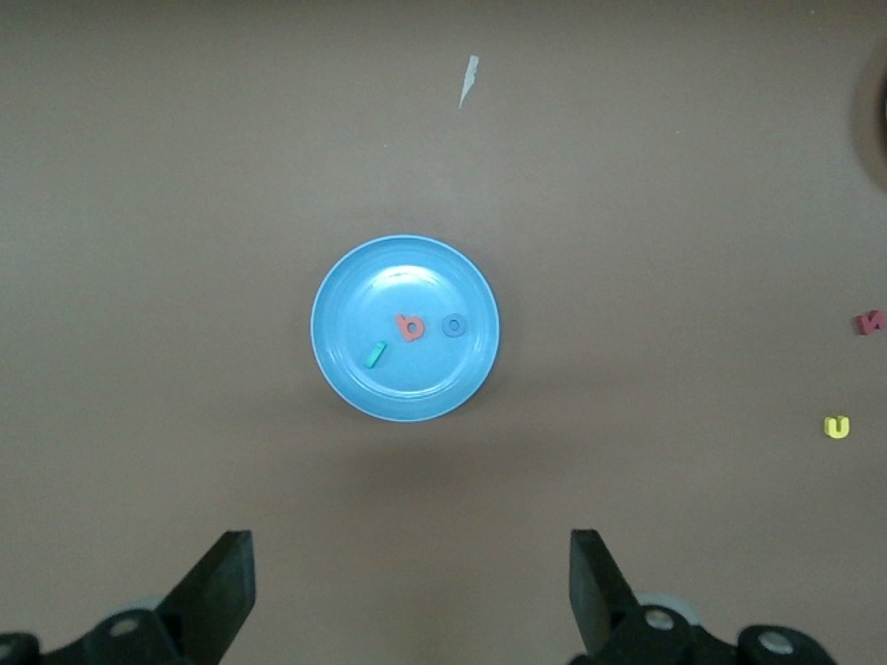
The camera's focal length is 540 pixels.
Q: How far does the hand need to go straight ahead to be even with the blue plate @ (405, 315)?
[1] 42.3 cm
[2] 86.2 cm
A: 1
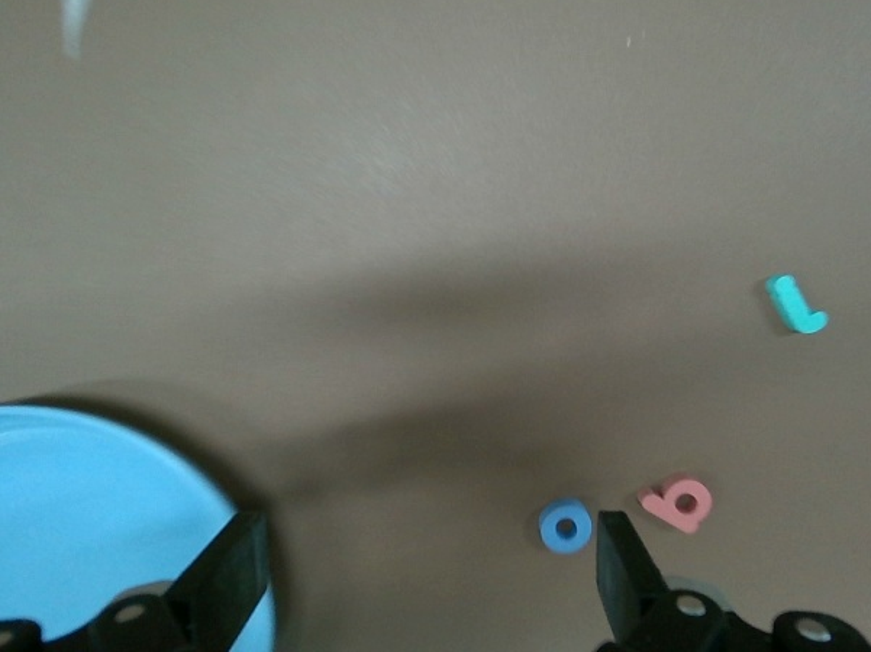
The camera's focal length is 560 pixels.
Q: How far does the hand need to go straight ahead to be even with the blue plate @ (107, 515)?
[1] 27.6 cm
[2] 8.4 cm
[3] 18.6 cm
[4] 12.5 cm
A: 2
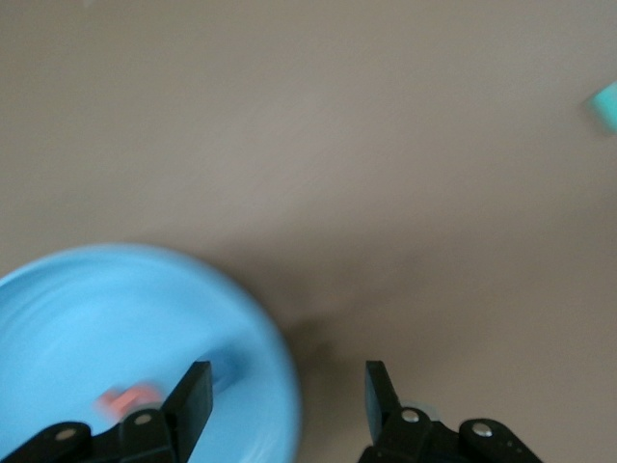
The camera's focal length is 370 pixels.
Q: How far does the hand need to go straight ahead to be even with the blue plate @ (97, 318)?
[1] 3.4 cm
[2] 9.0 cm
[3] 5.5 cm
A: 3
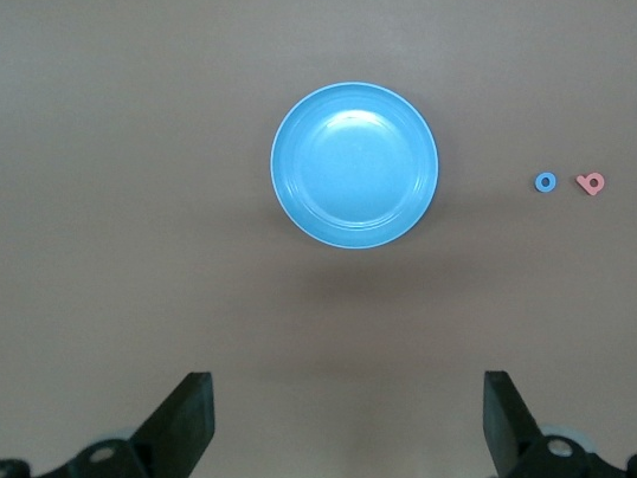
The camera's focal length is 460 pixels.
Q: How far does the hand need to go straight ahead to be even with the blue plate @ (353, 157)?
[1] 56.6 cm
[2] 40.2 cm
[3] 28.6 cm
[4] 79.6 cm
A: 2
